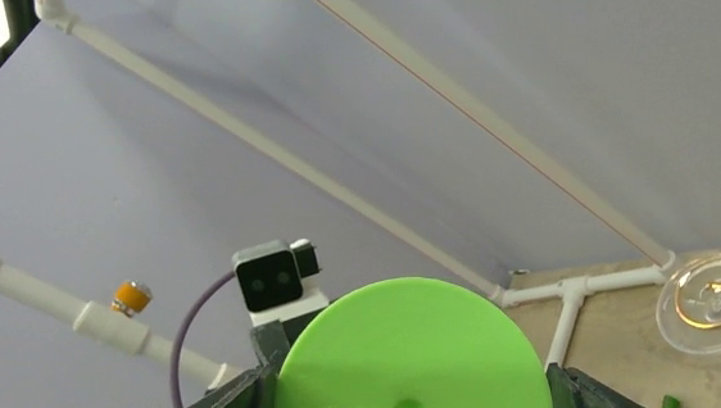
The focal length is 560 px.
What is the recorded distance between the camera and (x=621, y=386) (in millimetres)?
731

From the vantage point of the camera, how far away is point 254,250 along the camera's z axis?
0.410m

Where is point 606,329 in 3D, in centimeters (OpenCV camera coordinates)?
(38.3, 19.4, 82.0)

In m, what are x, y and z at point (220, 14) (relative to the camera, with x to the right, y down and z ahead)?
(-0.205, -0.278, 0.873)

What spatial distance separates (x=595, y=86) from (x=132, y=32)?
2.300 ft

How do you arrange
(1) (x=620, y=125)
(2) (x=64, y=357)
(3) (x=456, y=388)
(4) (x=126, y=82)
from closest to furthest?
(3) (x=456, y=388) → (1) (x=620, y=125) → (2) (x=64, y=357) → (4) (x=126, y=82)

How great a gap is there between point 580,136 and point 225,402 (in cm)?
68.9

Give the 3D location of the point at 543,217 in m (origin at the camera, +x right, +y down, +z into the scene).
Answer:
(0.307, 0.022, 0.908)

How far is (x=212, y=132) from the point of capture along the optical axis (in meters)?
0.956

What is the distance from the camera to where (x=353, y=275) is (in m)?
1.016

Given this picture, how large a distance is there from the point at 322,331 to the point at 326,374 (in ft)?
0.036

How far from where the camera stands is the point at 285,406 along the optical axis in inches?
5.57

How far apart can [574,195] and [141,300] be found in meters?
0.531

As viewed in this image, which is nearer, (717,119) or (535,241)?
(717,119)

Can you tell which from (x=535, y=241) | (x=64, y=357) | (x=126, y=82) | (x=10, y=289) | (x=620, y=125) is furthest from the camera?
(x=535, y=241)

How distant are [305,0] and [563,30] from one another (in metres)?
0.336

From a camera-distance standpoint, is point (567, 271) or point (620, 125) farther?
point (567, 271)

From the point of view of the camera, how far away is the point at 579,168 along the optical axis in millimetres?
758

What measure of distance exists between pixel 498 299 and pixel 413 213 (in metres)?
0.239

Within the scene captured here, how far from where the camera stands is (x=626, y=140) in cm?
66.7

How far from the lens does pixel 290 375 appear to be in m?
0.144

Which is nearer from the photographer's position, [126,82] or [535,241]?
[126,82]

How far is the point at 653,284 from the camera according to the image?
0.782 metres
